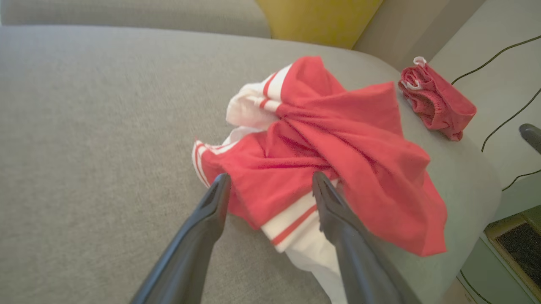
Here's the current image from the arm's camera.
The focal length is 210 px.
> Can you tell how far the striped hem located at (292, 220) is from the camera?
about 114 mm
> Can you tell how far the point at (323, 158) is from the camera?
about 134 mm
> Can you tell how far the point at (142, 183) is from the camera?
about 153 mm
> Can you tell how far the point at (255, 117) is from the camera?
about 151 mm
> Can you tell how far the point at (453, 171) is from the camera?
about 339 mm
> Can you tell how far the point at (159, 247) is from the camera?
about 136 mm
